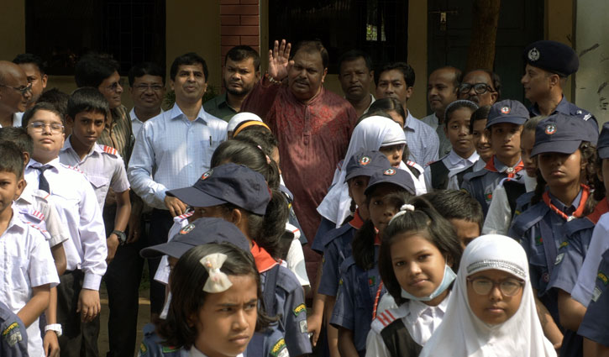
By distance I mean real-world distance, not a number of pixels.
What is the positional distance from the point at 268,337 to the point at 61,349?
221 cm

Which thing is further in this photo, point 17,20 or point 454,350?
point 17,20

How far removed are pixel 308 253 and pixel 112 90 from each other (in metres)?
2.04

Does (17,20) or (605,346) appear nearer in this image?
(605,346)

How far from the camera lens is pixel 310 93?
5344 millimetres

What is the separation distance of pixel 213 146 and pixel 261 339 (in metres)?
2.70

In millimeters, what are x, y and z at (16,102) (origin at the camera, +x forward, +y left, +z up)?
(5312, 1744, 463)

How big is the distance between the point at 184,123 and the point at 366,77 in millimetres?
1527

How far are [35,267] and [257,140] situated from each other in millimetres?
1228

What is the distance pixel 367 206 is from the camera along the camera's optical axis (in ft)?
12.4

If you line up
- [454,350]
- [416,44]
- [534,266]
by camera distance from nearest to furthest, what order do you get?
[454,350]
[534,266]
[416,44]

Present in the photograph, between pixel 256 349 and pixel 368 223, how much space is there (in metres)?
1.05

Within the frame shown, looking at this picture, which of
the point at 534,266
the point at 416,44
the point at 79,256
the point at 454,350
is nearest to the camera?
the point at 454,350

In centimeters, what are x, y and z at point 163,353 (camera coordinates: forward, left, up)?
(256, 41, -51)

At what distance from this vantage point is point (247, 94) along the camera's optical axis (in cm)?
604

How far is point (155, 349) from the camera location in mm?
2588

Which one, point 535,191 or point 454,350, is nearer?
point 454,350

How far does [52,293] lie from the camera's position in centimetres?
414

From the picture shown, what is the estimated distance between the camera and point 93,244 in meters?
4.59

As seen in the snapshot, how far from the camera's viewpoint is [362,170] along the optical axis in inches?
155

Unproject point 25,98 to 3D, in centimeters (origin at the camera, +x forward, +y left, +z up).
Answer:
(545, 173, 50)

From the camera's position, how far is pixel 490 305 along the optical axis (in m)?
2.70

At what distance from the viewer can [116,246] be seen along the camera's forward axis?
523cm
